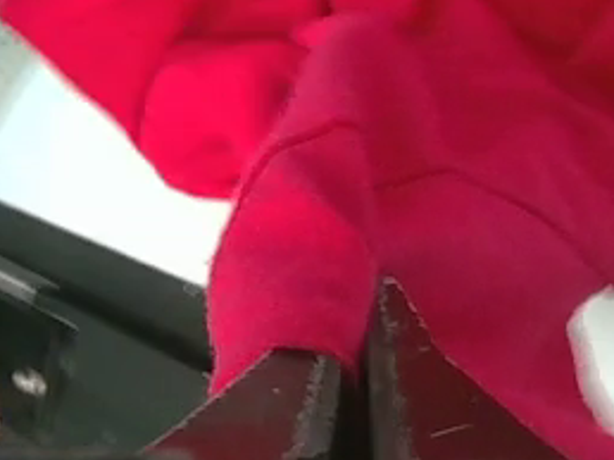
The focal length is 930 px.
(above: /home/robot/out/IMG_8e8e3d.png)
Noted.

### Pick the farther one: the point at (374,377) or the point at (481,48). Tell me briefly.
My answer is the point at (481,48).

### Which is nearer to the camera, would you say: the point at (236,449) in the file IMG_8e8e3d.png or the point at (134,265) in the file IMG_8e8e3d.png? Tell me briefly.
The point at (236,449) in the file IMG_8e8e3d.png is closest.

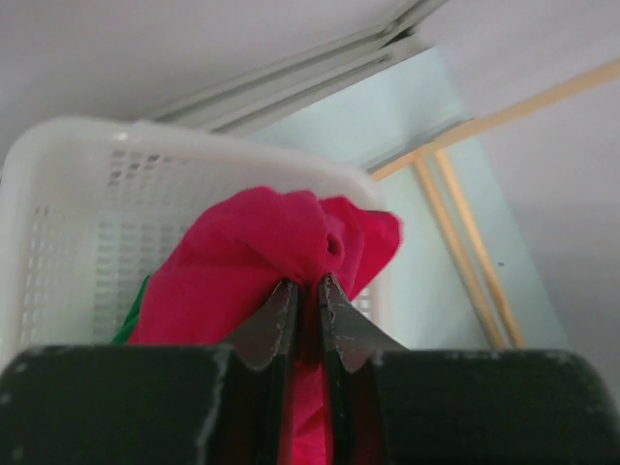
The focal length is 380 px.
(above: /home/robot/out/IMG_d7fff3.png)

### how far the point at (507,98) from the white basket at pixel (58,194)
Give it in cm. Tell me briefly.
Just about 55.0 centimetres.

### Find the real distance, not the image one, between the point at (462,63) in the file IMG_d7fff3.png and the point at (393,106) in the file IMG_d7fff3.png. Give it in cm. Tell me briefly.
Estimated: 13.9 centimetres.

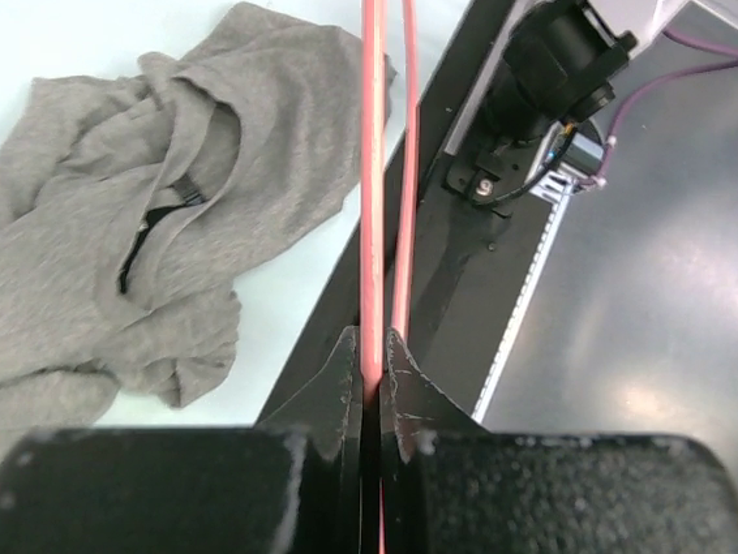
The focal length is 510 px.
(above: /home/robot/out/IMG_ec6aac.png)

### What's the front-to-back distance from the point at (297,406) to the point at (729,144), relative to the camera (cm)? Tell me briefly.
The point at (729,144) is farther by 45.0 centimetres.

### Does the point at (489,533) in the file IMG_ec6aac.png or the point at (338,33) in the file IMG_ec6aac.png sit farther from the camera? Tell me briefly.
It's the point at (338,33) in the file IMG_ec6aac.png.

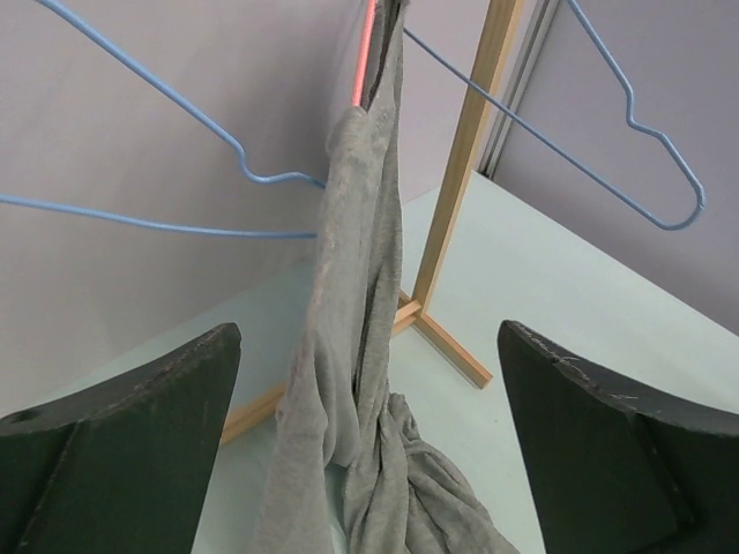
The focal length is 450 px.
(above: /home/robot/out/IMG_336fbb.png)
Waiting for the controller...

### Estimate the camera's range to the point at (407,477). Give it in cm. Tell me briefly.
The depth is 46.2 centimetres.

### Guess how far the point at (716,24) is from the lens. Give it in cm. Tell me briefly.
About 61.2 centimetres from the camera.

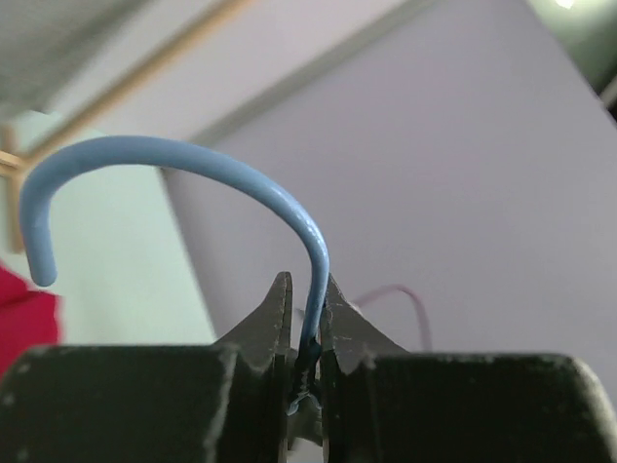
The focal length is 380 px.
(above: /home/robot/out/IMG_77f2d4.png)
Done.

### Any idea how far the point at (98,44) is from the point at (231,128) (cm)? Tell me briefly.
Best guess: 47.1 centimetres.

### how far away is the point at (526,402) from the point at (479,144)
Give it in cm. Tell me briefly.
Best guess: 86.0 centimetres.

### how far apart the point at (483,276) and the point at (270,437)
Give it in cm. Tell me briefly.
78.6 centimetres

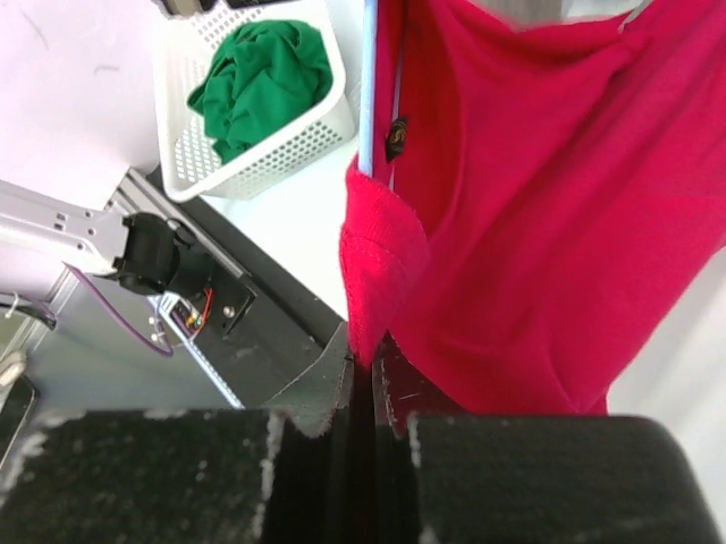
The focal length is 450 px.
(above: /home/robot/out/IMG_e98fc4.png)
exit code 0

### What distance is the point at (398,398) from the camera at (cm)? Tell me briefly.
Roughly 8.2 centimetres from the viewpoint.

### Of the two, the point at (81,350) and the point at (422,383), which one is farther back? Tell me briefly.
The point at (81,350), by depth.

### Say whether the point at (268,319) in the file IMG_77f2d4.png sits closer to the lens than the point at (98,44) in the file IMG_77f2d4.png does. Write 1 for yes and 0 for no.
1

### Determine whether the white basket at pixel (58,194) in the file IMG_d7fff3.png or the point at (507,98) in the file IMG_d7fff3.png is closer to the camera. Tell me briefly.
The white basket at pixel (58,194) in the file IMG_d7fff3.png is closer to the camera.

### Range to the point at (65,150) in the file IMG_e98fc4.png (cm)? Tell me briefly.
Maybe 70.7 centimetres.

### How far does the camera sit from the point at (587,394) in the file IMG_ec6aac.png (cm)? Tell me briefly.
Somewhere near 45.6 centimetres.

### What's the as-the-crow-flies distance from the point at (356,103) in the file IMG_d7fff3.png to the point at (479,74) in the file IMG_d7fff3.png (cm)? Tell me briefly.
~20.5 centimetres

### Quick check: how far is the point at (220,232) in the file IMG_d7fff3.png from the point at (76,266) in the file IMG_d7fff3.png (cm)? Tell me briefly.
Close to 21.2 centimetres.

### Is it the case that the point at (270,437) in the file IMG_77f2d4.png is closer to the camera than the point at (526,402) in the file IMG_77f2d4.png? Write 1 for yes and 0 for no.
0

